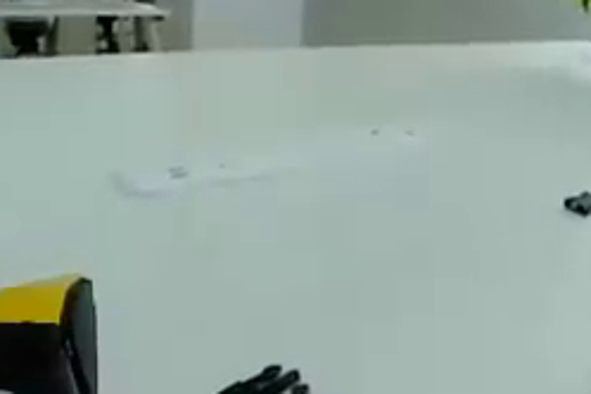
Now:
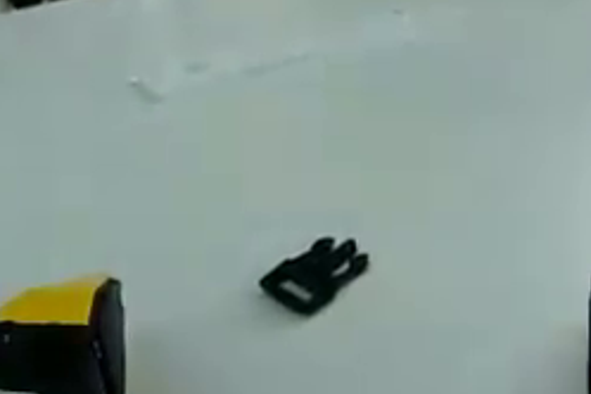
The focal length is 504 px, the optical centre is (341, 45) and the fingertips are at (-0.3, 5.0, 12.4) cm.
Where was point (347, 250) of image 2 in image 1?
[291, 378]
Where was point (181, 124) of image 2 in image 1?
[157, 223]
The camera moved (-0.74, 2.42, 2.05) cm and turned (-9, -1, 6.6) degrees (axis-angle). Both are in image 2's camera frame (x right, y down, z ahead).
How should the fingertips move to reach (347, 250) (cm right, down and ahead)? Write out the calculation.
Match in image 1: (291, 378)
Lens distortion: too large to triangulate
Estimated depth ≈ 13.8 cm
Right of the camera ≈ 0.2 cm
Down from the camera ≈ 6.0 cm
From the fingertips = (right, down, depth) − fingertips = (0.2, 6.0, 13.8) − (-0.3, 5.0, 12.4) = (0.5, 1.0, 1.4) cm
Would the fingertips close on that exact spot? maybe
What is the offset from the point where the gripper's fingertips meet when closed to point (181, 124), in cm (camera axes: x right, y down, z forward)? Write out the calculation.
Match in image 1: (157, 223)
Lens distortion: too large to triangulate
Estimated depth ≈ 24.1 cm
Right of the camera ≈ -8.0 cm
Down from the camera ≈ 4.0 cm
From the fingertips = (right, down, depth) − fingertips = (-8.0, 4.0, 24.1) − (-0.3, 5.0, 12.4) = (-7.7, -1.0, 11.7) cm
Would the fingertips close on that exact spot? no
